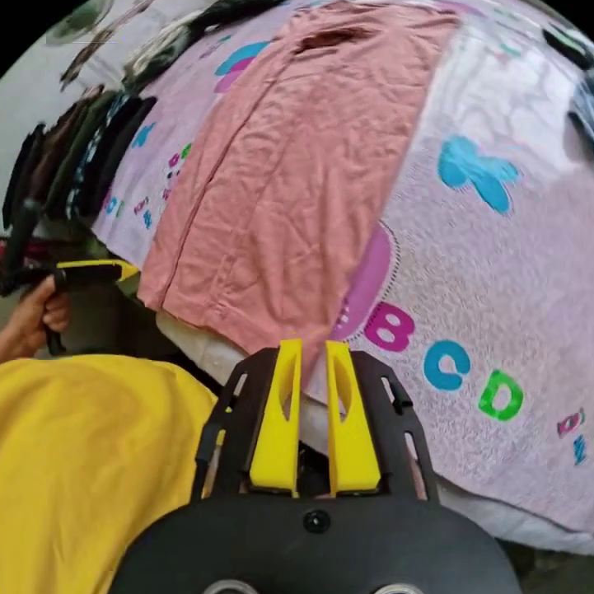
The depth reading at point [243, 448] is 5.9 cm.
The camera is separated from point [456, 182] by 18.8 cm.
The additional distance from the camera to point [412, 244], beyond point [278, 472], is 15.0 cm.
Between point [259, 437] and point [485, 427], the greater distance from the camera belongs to point [485, 427].
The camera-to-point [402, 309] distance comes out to 20.3 cm.
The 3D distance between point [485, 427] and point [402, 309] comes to 14.4 cm.
